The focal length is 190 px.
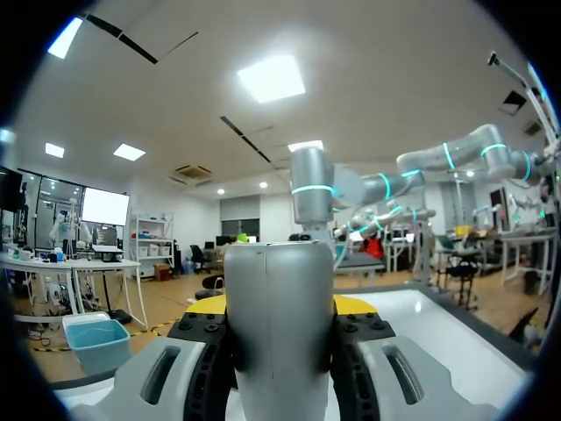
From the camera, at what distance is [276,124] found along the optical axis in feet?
8.183

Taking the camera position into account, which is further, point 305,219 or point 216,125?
point 216,125

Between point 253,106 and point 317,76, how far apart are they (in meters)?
0.904

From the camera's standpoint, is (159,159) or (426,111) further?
(159,159)

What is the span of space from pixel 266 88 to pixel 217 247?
4.767 metres

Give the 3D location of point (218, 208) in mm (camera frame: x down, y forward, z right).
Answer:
(-299, 6067, -2256)

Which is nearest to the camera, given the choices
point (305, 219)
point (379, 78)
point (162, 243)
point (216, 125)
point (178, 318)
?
point (305, 219)

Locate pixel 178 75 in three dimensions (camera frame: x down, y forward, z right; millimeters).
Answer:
(-1499, 1292, -1129)

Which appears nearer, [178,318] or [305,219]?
[305,219]

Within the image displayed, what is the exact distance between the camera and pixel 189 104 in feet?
5.915

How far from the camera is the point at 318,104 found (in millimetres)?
2061

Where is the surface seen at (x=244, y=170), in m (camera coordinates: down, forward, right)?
(-1.080, 4.162, -0.925)

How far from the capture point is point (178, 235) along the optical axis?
4.640m

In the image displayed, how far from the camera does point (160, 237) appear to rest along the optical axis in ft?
13.427

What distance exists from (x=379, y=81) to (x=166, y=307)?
158.14 inches

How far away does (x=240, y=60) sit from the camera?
4.261 feet

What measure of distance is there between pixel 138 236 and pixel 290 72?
428.2 centimetres

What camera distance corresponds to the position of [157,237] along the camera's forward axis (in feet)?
12.877

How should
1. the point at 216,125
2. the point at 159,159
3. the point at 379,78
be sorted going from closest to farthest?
1. the point at 379,78
2. the point at 216,125
3. the point at 159,159

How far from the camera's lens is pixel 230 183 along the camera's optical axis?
476.9 cm

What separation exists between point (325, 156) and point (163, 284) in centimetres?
410.6

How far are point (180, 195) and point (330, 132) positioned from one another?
4.396 m

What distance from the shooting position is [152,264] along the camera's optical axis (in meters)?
3.643
